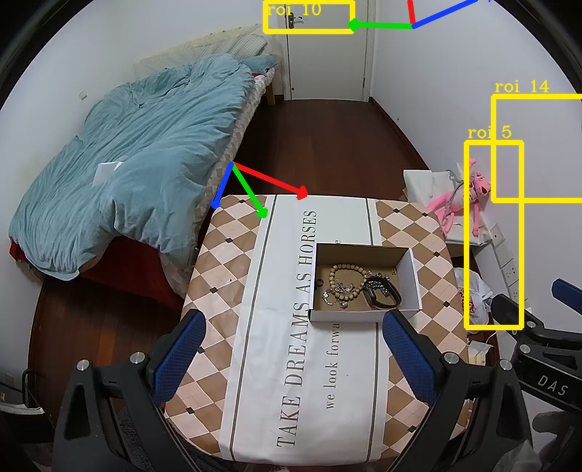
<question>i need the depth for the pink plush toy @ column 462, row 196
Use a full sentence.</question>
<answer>The pink plush toy @ column 462, row 196 is at a depth of 747 mm.</answer>
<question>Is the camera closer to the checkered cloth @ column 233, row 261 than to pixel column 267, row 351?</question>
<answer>No.</answer>
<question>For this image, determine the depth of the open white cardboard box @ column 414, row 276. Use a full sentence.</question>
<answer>From the lens, the open white cardboard box @ column 414, row 276 is about 337 mm away.</answer>
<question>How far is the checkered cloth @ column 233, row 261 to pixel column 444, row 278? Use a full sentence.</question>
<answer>Between the checkered cloth @ column 233, row 261 and pixel column 444, row 278, the distance is 455 mm.</answer>
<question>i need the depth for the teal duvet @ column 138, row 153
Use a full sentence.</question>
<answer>In this image, the depth of the teal duvet @ column 138, row 153 is roughly 438 mm.</answer>
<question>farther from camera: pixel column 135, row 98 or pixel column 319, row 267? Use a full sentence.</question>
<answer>Of pixel column 135, row 98 and pixel column 319, row 267, the more distant from the viewpoint is pixel column 135, row 98.</answer>
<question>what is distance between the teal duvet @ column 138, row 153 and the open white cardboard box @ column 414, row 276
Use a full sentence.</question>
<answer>A straight line from the teal duvet @ column 138, row 153 to the open white cardboard box @ column 414, row 276 would be 676 mm long.</answer>
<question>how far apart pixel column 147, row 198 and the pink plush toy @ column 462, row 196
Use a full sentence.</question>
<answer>In the real scene, pixel column 147, row 198 and the pink plush toy @ column 462, row 196 are separated by 1117 mm, point to point.</answer>
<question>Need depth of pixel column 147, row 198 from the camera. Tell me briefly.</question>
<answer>Pixel column 147, row 198 is at a depth of 398 mm.</answer>
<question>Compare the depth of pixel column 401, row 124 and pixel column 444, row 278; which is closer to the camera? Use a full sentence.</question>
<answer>For pixel column 401, row 124 versus pixel column 444, row 278, closer to the camera is pixel column 444, row 278.</answer>
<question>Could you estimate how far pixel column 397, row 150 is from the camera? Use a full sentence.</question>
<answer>Pixel column 397, row 150 lies at roughly 1454 mm from the camera.</answer>
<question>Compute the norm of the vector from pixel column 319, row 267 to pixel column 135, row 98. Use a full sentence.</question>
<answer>From pixel column 319, row 267 to pixel column 135, row 98 it is 1958 mm.</answer>
